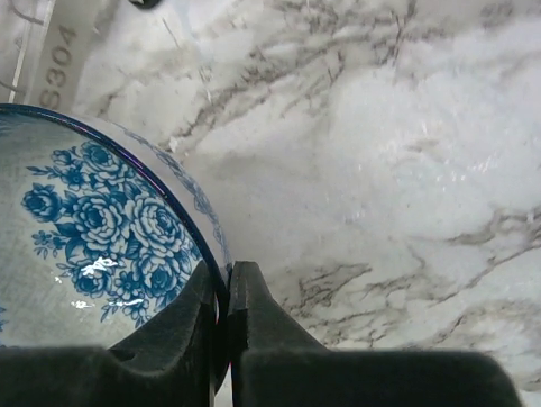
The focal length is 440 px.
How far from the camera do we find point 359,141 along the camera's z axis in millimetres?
234

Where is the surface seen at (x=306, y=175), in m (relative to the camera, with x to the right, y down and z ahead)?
(0.019, -0.015, 0.241)

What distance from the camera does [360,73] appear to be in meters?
0.235

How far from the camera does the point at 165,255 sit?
0.172 metres

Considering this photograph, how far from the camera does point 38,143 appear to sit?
0.477ft

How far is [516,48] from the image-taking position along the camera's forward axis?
21.8cm

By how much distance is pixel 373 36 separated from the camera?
23.3cm

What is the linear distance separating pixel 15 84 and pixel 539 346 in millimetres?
340

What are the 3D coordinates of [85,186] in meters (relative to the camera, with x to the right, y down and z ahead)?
(-0.070, -0.007, 0.164)

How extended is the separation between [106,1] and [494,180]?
0.245 meters

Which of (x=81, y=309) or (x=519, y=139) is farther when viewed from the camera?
(x=519, y=139)

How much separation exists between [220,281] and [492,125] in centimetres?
16.8

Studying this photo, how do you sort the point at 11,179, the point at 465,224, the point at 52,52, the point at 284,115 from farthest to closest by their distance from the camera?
the point at 284,115, the point at 465,224, the point at 52,52, the point at 11,179

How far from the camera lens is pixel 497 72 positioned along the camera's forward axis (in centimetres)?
21.9

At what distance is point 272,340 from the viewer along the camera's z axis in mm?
81

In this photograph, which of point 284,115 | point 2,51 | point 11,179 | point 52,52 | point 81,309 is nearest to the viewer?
point 11,179

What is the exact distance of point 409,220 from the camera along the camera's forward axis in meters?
0.228

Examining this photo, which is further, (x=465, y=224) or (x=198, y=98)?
(x=198, y=98)

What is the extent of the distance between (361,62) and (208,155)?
0.097 m

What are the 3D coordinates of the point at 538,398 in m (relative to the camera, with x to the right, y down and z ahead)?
(0.128, 0.093, 0.214)

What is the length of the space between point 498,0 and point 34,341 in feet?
0.852

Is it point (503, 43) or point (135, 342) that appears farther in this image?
point (503, 43)

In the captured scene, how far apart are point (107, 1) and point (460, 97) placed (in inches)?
8.40
